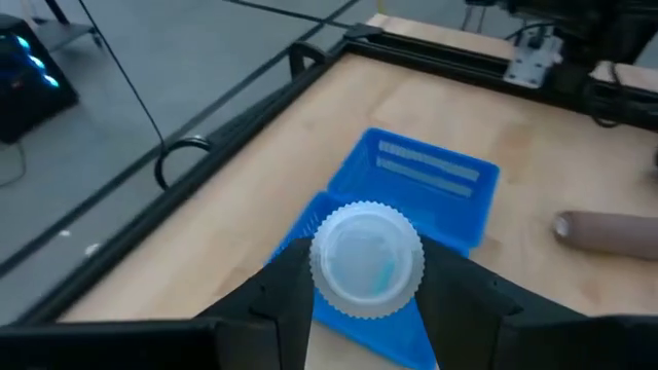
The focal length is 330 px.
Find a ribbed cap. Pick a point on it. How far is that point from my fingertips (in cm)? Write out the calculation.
Where the fingertips would meet: at (362, 246), depth ≈ 11.0 cm
Ribbed cap: at (366, 257), depth ≈ 9.1 cm
Forward = object depth - fingertip depth = 9.1 - 11.0 = -1.9 cm
Right of the fingertips ≈ -0.1 cm
Down from the fingertips ≈ 0.0 cm
Distance = sqrt(forward^2 + right^2 + down^2) = sqrt((-1.9)^2 + (-0.1)^2 + 0.0^2) = 1.9 cm
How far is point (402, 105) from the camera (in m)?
0.516
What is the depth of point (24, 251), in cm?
139.9
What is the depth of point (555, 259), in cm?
34.0
